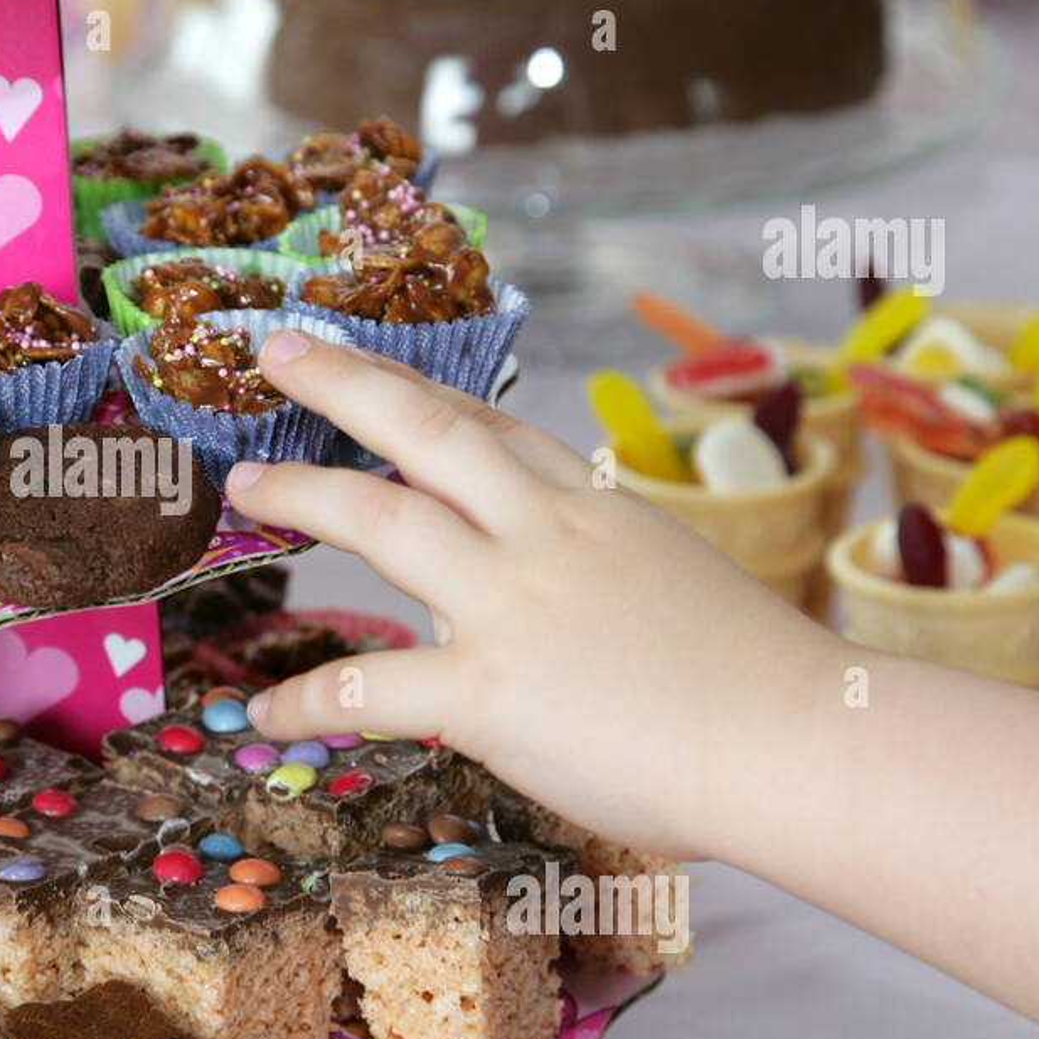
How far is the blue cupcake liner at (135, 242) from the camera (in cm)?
87.9
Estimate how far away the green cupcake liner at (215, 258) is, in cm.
83.8
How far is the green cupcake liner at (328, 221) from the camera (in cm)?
86.3
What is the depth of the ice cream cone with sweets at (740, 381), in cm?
111.6
